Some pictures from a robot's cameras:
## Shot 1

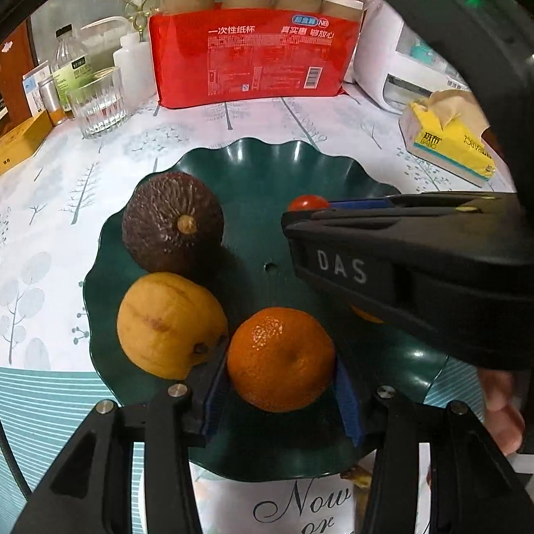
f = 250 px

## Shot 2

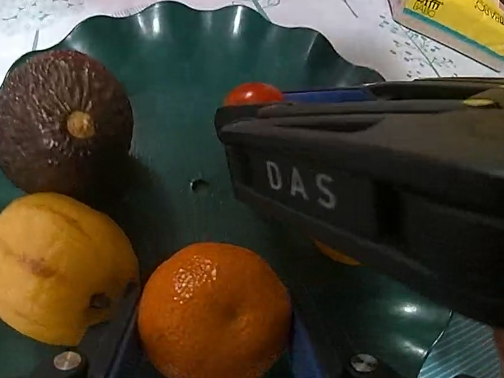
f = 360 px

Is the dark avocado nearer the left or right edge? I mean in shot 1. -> left
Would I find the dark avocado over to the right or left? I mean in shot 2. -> left
